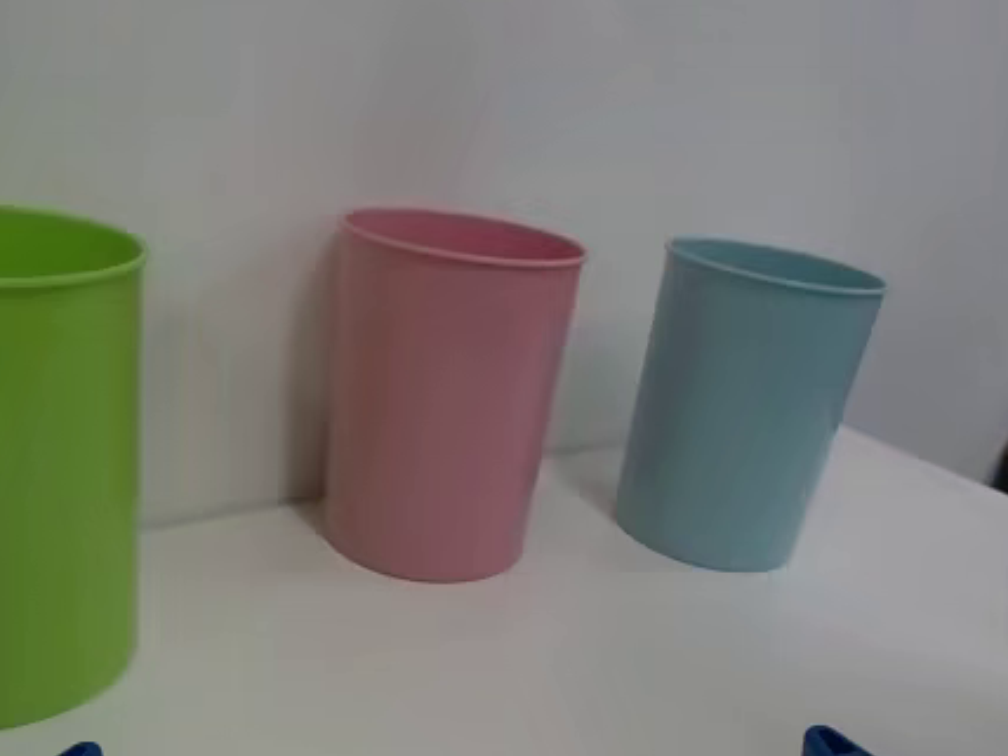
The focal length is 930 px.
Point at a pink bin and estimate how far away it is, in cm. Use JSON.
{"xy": [446, 396], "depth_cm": 56.3}
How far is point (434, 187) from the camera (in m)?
0.659
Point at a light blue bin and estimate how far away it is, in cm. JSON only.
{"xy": [738, 403], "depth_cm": 64.7}
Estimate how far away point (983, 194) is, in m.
1.049
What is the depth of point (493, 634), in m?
0.577
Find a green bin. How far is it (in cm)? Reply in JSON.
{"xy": [8, 462], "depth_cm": 38.7}
